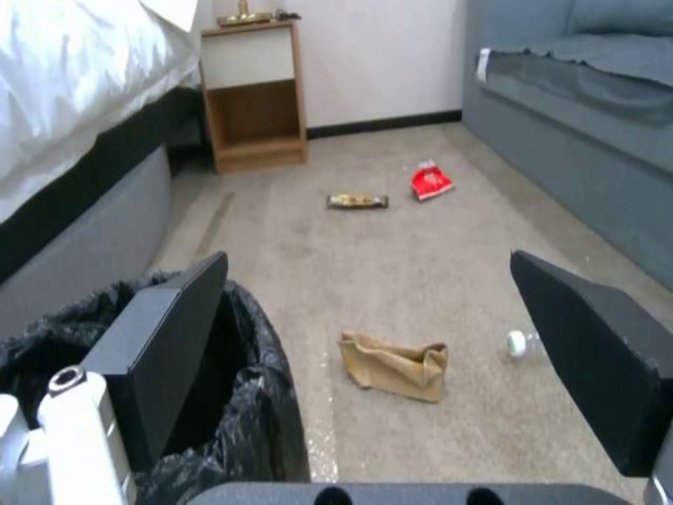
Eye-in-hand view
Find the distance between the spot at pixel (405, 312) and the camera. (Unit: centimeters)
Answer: 73.0 cm
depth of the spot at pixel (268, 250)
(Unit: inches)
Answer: 38.4 in
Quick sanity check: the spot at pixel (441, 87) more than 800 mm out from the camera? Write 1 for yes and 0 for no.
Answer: 1
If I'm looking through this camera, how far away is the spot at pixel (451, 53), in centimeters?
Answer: 170.8 cm
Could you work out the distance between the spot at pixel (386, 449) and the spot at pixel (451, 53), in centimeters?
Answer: 162.2 cm
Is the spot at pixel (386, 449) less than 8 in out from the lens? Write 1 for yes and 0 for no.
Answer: 0
